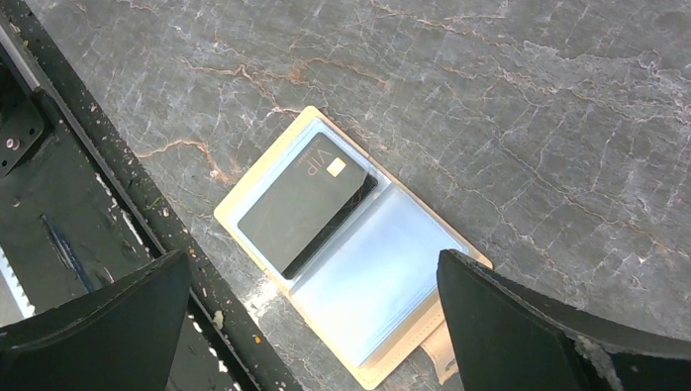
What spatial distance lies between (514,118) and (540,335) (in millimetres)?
202

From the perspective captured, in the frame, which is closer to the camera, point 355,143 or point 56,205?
point 355,143

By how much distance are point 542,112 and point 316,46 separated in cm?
15.6

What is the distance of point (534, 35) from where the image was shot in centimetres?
26.8

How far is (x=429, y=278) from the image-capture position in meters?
0.246

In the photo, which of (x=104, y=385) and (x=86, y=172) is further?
(x=86, y=172)

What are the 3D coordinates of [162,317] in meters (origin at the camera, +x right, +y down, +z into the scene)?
(-0.053, 0.035, 0.118)

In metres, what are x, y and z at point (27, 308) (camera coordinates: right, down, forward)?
(-0.265, 0.094, 0.333)

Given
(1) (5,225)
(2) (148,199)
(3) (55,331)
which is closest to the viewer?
(3) (55,331)

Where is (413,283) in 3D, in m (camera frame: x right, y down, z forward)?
(0.039, 0.051, 0.248)

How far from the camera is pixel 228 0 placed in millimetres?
339

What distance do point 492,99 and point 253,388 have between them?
0.240m

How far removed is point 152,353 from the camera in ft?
0.363

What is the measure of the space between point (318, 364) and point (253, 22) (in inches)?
9.97

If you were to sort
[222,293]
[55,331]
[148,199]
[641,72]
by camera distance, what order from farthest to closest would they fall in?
[148,199] > [222,293] > [641,72] > [55,331]

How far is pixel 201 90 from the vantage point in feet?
1.081

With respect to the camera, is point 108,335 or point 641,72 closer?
point 108,335

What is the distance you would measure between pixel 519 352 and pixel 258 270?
8.58 inches

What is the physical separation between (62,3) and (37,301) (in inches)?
11.07

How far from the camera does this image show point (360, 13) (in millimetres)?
304

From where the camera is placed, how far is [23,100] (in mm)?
372

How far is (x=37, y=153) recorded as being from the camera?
1.197ft

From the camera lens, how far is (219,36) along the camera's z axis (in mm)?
335
